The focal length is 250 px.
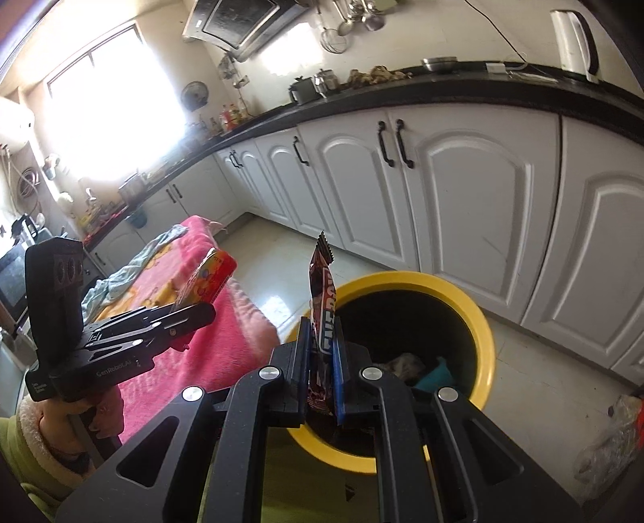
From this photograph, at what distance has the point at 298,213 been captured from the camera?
1.279 meters

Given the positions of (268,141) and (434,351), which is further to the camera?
(268,141)

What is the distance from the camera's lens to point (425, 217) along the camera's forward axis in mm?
636

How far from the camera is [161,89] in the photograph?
1.550 metres

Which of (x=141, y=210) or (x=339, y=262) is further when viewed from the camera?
(x=141, y=210)

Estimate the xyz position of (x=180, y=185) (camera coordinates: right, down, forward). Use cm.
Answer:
(-107.2, -60.8, 160.9)

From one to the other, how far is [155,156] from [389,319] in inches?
95.18

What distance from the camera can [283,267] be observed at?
54.62 inches

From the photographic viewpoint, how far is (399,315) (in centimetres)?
37.7

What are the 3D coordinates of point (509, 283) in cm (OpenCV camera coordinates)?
(50.5, 5.1, 51.3)

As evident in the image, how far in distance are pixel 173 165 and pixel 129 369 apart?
7.781 ft

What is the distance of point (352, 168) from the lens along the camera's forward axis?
2.389 feet

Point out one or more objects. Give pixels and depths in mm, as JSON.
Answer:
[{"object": "light blue cloth", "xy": [133, 266], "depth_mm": 674}, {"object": "thin snack wrapper", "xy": [322, 298], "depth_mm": 116}, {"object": "bin", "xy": [481, 322], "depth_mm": 240}]

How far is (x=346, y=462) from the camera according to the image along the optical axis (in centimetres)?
18.6

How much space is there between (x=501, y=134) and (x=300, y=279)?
42.97 inches

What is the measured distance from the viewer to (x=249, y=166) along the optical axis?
53.01 inches

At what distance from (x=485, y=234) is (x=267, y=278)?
112.8 cm

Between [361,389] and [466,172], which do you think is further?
[466,172]
